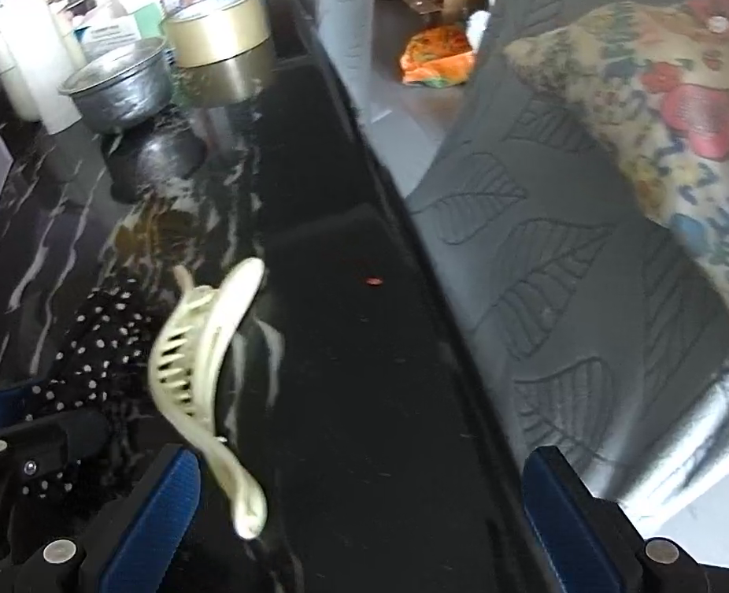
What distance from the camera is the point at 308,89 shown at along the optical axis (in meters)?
0.328

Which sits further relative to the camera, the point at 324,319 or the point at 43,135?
the point at 43,135

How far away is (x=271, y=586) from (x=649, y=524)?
253 millimetres

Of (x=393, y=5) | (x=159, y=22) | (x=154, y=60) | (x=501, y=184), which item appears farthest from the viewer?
(x=393, y=5)

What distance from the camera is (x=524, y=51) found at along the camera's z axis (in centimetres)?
23.3

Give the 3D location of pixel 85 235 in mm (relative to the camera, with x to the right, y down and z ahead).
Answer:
(-164, -38, 251)

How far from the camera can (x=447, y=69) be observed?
1725mm

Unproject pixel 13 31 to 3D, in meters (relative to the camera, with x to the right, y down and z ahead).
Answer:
(-0.306, -0.237, 0.295)

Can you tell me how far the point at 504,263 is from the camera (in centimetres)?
36.3

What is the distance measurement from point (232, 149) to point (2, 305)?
0.555 ft

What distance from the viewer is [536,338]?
1.055 feet

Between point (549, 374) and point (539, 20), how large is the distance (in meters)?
0.273

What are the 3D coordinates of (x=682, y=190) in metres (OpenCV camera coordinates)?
(0.114, -0.039, 0.144)

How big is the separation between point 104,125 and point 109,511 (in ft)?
1.082

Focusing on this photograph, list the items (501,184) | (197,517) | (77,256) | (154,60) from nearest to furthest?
(197,517)
(77,256)
(154,60)
(501,184)

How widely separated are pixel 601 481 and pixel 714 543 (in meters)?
0.736

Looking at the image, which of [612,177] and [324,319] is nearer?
[324,319]

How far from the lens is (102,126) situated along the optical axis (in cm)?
31.8

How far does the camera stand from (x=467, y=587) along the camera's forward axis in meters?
0.116

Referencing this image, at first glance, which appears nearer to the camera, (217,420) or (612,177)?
(217,420)

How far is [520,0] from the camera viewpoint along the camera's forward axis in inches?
13.27

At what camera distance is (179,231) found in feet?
0.776

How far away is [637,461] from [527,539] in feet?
0.525
